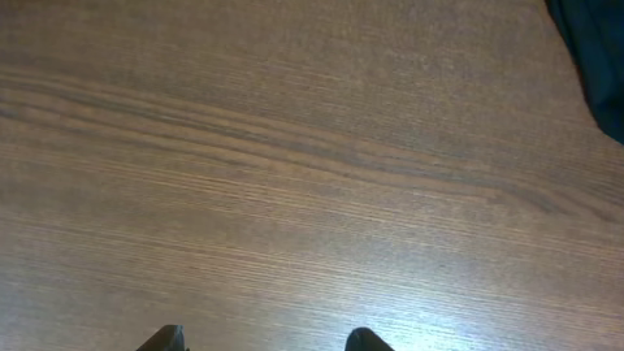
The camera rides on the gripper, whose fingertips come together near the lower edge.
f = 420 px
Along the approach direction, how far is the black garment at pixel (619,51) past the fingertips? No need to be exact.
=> Approx. 25 centimeters.
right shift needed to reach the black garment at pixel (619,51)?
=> yes
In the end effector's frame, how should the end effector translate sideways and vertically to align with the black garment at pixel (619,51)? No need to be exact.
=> Right: 26 centimeters and up: 4 centimeters.
